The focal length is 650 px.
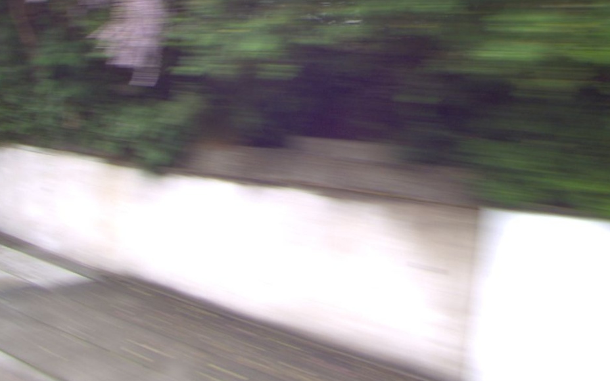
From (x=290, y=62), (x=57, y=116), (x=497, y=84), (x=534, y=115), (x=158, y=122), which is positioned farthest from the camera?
(x=57, y=116)

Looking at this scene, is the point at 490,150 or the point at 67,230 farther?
the point at 67,230

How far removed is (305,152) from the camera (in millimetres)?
5361

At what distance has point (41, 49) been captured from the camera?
6.27 m

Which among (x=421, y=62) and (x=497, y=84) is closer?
(x=497, y=84)

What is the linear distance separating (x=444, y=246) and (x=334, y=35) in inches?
62.0

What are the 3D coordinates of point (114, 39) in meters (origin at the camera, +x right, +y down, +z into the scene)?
(-1.50, -1.15, 5.09)

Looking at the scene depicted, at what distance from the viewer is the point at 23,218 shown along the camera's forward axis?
743 centimetres

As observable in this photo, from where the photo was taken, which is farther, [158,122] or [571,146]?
[158,122]

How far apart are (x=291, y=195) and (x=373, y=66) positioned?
4.23 ft

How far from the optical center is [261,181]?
5272 millimetres

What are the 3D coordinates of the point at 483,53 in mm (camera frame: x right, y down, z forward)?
(1045, -772, 3773)

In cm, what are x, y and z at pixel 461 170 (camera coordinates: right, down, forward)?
(110, -14, 452)

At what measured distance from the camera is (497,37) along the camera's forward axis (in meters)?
3.72

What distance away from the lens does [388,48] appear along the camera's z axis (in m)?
4.24

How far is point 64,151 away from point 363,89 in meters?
3.38

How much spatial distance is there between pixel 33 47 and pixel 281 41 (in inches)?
133

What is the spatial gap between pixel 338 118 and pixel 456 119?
1.37m

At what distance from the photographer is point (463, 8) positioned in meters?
3.84

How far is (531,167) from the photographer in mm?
4116

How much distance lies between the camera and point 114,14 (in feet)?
19.4

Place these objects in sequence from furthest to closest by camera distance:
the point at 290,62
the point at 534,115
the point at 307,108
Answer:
the point at 307,108, the point at 290,62, the point at 534,115

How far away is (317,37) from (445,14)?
0.90 meters
